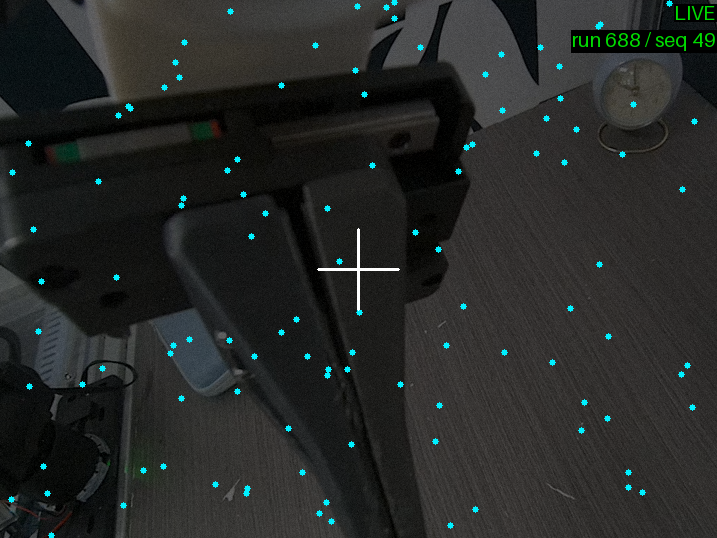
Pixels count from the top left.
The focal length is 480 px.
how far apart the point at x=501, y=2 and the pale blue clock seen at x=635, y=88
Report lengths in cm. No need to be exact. 21 cm
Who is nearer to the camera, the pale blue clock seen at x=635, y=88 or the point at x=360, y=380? the point at x=360, y=380
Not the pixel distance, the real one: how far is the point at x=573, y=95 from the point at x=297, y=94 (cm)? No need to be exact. 60 cm
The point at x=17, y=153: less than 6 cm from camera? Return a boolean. false
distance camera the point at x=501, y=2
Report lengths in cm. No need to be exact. 60 cm
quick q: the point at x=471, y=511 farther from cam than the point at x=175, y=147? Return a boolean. true
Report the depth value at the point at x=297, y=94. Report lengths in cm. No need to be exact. 11 cm
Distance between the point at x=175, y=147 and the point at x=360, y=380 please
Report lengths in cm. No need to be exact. 5 cm
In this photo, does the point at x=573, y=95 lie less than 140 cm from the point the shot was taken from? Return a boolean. true
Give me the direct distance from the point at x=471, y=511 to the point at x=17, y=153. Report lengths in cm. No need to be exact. 35 cm
